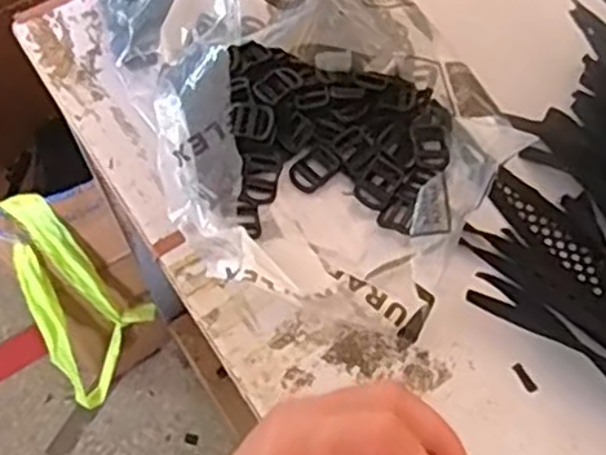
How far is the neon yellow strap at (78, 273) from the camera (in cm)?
99.6
